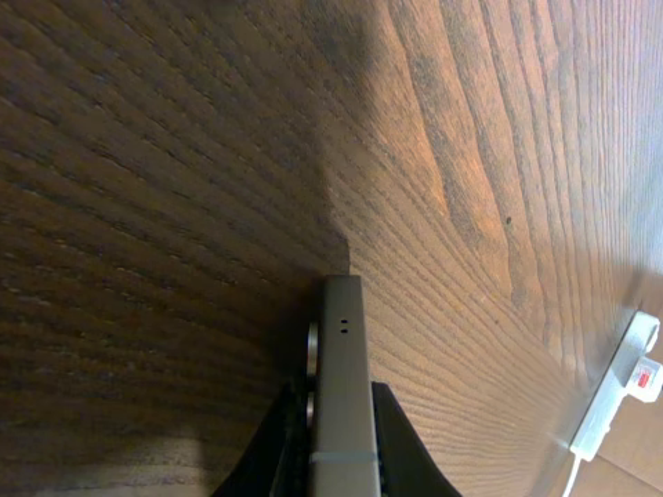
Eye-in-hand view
ok so the socket near (623,384) and the spot at pixel (376,289), which one is further away from the camera in this shot
socket near (623,384)

the depth at the phone near (344,362)? Measure in centimeters. A rough figure will do.
8

What distance separates the spot at pixel (636,225) from the camera? Measure in centimeters. A rough figure will do.
37

Work out which of the spot at pixel (339,384) and the spot at pixel (372,167) is closer to the camera.
spot at pixel (339,384)

Where along the depth axis is the spot at pixel (431,345), counting from the camera? Measure in centimeters. A rough figure will do.
16

farther from camera: the spot at pixel (363,37) or the spot at pixel (460,106)?
spot at pixel (460,106)

Can you measure the phone near (344,362) to the socket near (623,384)? Measure in centimeters. A rough figure will do.
63

